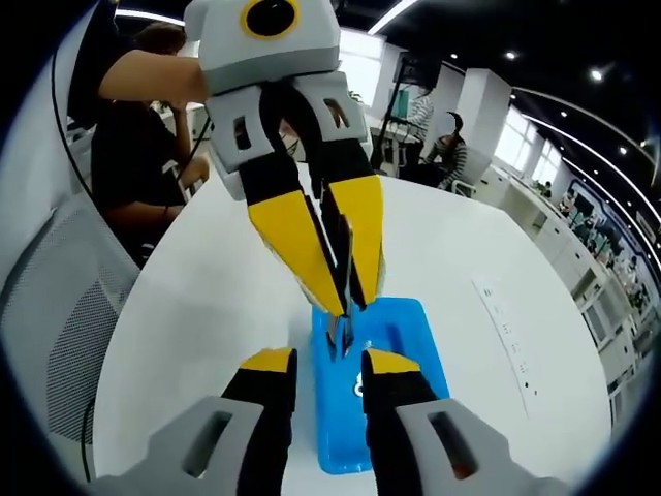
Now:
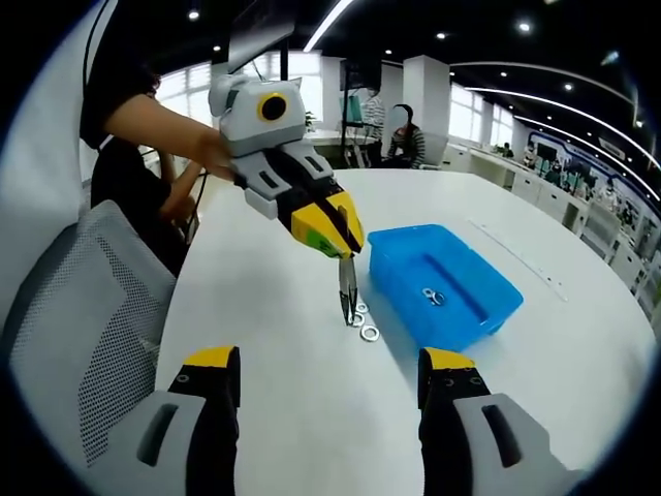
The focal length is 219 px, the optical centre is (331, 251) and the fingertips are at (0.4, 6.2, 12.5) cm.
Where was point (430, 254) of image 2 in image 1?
[396, 325]
